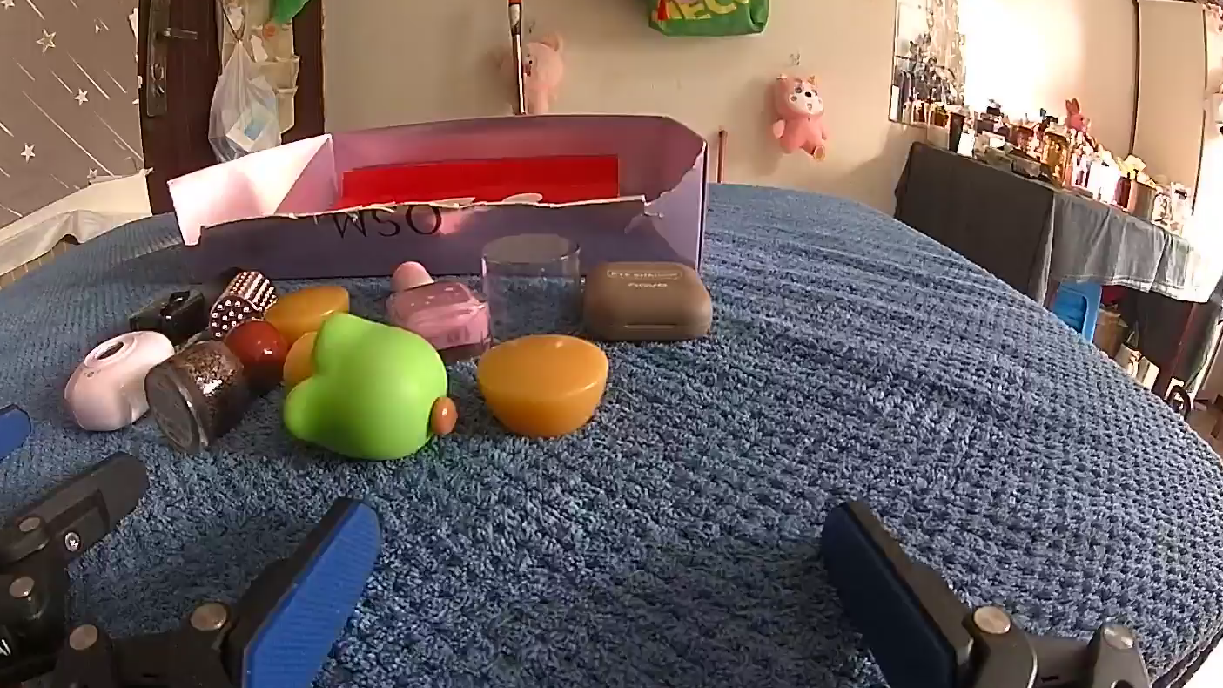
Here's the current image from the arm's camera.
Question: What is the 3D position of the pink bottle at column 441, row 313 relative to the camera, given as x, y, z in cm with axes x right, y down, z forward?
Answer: (-5.6, -1.4, 18.1)

